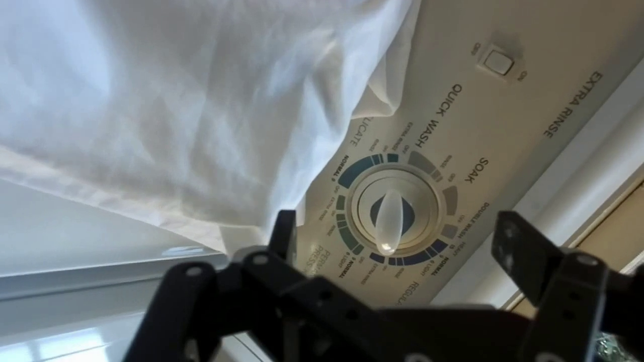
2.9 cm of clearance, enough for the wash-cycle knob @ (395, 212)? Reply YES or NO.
NO
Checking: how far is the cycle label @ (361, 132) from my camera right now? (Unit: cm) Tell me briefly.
The cycle label @ (361, 132) sits 26.2 cm from the camera.
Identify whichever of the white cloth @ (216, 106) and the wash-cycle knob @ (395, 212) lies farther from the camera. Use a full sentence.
Between the white cloth @ (216, 106) and the wash-cycle knob @ (395, 212), the greater distance from the camera belongs to the wash-cycle knob.
